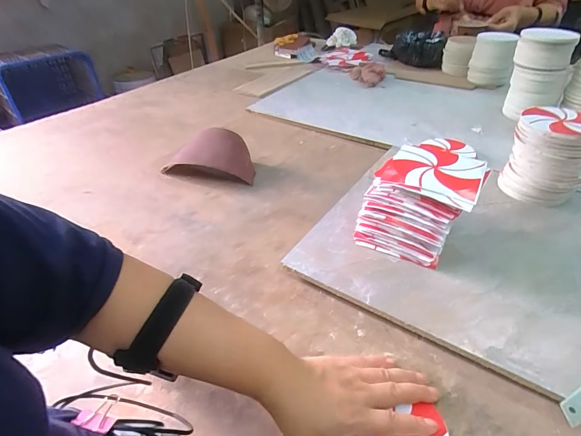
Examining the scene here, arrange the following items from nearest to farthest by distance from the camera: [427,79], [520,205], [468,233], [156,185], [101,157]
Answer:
[468,233]
[520,205]
[156,185]
[101,157]
[427,79]

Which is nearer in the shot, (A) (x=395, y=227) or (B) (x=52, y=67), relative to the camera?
(A) (x=395, y=227)

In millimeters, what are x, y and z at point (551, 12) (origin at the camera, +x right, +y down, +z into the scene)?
(863, -681, 1132)

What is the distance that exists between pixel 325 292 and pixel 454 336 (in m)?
0.15

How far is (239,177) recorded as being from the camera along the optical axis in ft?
2.06

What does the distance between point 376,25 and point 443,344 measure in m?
2.60

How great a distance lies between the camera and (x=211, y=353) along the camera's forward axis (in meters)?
0.29

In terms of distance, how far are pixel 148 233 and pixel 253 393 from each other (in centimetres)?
32.5

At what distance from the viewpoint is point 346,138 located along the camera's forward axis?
75.9cm

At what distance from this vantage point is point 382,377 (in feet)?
1.07

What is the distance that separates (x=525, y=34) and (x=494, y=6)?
0.64 meters

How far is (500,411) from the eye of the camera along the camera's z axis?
0.32m

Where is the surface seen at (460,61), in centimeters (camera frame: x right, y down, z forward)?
(49.2, -45.3, 99.9)

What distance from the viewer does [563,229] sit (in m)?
0.49

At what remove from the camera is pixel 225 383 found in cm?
29.8

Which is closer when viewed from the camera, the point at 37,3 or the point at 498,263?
the point at 498,263

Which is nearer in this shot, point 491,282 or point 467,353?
point 467,353

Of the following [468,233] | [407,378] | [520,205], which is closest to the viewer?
[407,378]

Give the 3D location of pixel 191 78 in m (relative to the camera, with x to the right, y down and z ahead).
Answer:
(-0.321, -0.451, 1.136)

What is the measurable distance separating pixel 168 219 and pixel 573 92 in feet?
2.73

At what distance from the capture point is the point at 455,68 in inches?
39.97

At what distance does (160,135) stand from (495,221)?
692 mm

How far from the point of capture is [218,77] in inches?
44.93
